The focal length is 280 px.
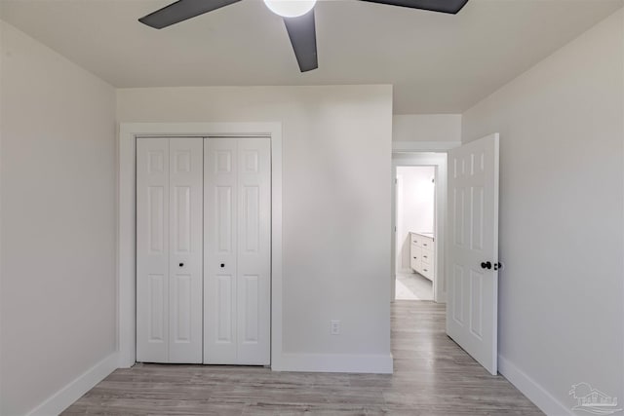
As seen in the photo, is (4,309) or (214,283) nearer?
(4,309)

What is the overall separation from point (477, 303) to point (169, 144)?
2979 mm

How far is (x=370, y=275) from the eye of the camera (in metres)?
2.26

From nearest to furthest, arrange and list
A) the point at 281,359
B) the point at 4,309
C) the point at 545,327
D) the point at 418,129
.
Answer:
the point at 4,309, the point at 545,327, the point at 281,359, the point at 418,129

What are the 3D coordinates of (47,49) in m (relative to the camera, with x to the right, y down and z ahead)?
(-1.64, -0.99, 1.73)

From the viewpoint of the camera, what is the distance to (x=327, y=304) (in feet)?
7.47

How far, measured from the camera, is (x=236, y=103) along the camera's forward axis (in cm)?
230

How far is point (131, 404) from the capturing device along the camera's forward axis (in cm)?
190

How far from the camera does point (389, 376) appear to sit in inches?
86.9

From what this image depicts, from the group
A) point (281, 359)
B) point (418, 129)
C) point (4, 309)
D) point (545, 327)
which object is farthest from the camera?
point (418, 129)

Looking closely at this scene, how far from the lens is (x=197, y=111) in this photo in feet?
7.59

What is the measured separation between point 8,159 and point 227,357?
1.97 m

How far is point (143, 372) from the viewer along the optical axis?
2.25 m

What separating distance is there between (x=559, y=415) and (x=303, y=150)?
2.44 meters

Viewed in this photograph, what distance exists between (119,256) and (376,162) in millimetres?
2257

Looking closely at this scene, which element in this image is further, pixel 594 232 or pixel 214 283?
pixel 214 283

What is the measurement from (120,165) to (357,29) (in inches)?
82.4

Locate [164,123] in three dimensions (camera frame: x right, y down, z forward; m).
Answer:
(-1.22, -0.70, 2.31)

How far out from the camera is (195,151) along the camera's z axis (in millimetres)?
2348

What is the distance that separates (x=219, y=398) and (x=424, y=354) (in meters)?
1.78

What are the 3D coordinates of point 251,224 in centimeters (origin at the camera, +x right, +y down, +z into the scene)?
(-51, 14, 234)

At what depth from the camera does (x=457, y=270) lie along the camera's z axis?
276cm

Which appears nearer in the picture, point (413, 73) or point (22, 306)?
point (22, 306)
